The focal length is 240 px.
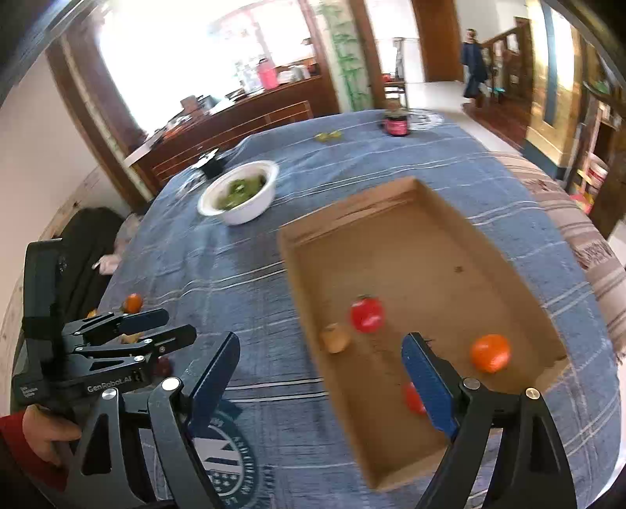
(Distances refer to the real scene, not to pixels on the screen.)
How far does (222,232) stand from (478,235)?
0.39 metres

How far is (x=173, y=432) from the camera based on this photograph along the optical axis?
0.05m

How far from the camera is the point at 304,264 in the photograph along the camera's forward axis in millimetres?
304

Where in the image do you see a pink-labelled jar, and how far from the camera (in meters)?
(396, 122), 0.444 meters

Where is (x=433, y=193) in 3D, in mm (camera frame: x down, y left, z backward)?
(-98, -150, -278)

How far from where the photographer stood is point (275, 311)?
0.27 meters

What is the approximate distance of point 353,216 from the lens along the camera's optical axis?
0.32 m

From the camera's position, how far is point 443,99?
246.7 cm

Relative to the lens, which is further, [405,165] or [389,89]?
[389,89]

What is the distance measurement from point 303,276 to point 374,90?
123.9 cm

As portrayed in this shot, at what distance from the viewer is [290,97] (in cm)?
92.5

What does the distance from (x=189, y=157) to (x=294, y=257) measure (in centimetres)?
118.5

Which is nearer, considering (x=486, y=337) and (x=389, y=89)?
(x=486, y=337)

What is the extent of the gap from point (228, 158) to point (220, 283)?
1.411ft

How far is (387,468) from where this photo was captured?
0.482ft

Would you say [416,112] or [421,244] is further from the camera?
[416,112]

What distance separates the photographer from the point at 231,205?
1.119 ft

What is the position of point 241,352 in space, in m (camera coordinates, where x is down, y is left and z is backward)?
(0.094, 0.088, -0.252)

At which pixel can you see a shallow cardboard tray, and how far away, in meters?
[411,235], 0.289 meters
